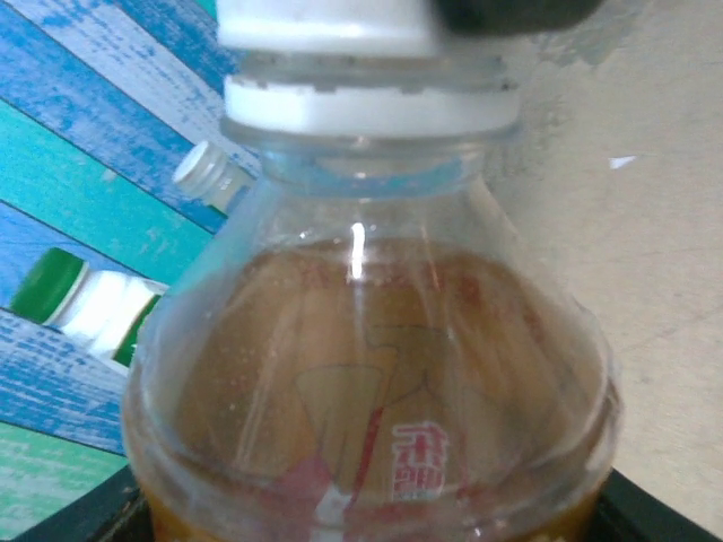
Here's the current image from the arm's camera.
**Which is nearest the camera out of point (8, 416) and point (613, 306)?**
point (613, 306)

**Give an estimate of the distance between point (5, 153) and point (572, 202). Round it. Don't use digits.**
fifty-four centimetres

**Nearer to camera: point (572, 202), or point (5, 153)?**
point (572, 202)

